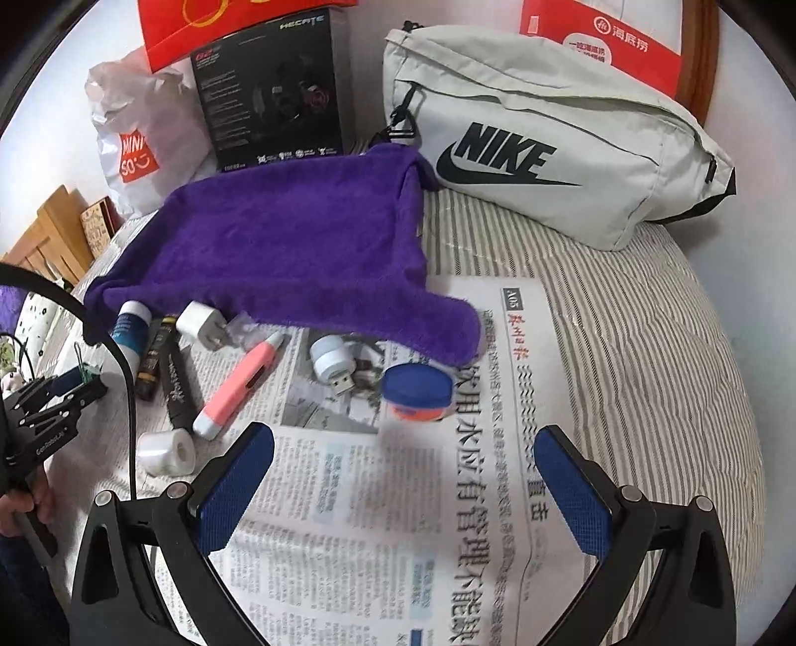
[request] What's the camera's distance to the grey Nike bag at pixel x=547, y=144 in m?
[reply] About 0.205 m.
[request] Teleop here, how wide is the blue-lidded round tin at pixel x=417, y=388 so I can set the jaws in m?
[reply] About 0.037 m.
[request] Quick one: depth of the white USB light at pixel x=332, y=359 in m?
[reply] About 0.170 m.
